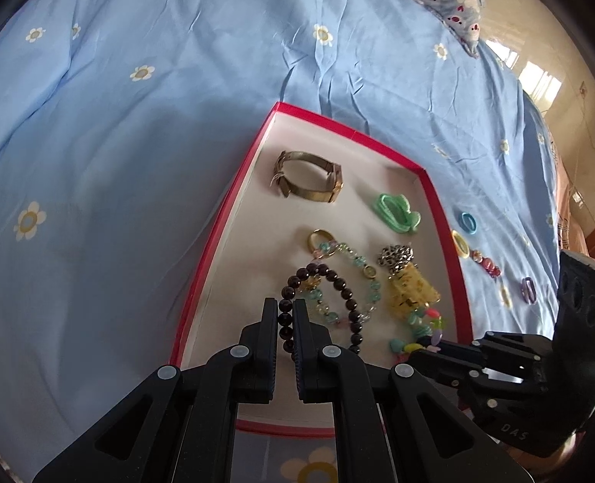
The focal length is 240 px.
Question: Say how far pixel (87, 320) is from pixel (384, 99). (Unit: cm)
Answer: 54 centimeters

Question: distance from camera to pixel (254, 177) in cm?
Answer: 19 centimeters

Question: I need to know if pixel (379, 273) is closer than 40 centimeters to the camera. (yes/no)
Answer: yes

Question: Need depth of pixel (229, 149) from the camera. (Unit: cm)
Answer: 22 centimeters

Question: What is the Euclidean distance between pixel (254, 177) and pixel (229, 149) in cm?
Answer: 6 centimeters

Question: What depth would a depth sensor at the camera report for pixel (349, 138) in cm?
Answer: 26 centimeters

